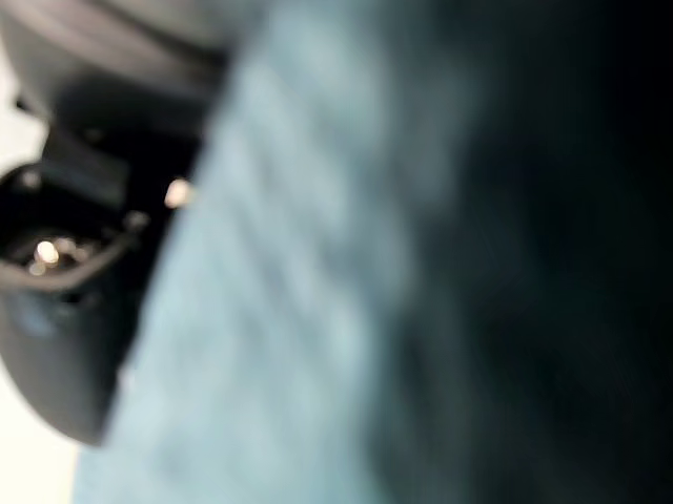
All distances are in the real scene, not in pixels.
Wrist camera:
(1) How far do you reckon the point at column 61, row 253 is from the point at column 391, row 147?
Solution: Approx. 5.8cm
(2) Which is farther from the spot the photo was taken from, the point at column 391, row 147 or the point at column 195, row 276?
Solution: The point at column 195, row 276
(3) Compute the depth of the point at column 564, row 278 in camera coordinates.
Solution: Approx. 3.5cm
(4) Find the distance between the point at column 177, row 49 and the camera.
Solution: Approx. 4.5cm
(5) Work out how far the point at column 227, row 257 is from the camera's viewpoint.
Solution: Approx. 7.5cm
